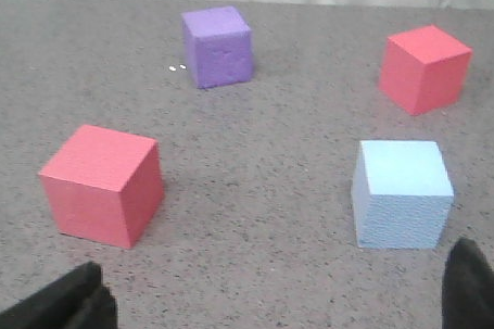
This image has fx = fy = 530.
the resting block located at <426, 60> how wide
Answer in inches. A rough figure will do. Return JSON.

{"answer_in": 3}

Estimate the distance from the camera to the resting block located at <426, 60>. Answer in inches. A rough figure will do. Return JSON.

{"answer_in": 20}

